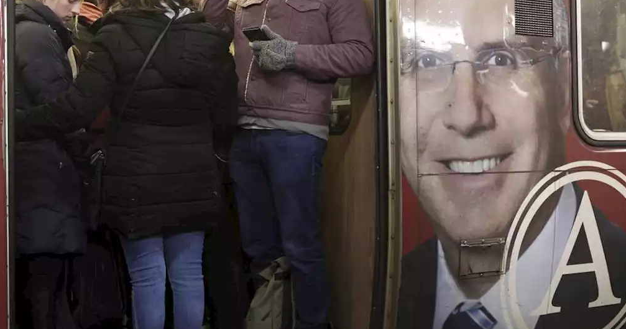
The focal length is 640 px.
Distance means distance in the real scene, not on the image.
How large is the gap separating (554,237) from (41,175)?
194 cm

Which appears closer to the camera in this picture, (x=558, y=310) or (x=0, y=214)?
(x=0, y=214)

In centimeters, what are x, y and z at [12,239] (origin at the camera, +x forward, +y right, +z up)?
(177, -83, -21)

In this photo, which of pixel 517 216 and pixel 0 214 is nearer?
pixel 0 214

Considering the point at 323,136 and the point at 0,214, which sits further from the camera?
the point at 323,136

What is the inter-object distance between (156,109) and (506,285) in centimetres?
146

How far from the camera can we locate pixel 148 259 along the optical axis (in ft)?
7.89

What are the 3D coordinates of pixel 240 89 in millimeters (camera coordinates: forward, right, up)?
(2591, -294, 301)

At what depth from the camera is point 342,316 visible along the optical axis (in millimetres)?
2707

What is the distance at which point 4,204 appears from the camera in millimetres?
1741

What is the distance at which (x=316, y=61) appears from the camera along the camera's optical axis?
93.8 inches

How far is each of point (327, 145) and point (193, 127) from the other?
63 centimetres

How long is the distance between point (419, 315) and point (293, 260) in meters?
0.52

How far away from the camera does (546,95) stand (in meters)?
2.47

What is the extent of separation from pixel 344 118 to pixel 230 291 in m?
1.02

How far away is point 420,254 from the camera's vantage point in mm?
2321

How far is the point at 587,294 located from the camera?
2604 mm

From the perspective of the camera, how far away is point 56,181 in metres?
2.37

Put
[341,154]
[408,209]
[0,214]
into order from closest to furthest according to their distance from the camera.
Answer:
[0,214] < [408,209] < [341,154]

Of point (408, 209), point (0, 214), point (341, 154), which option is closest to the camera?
point (0, 214)

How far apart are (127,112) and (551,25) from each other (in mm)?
1639

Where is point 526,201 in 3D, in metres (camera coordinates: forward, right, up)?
(2.45, 0.81, -0.14)

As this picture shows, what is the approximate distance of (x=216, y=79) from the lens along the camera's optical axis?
244 cm
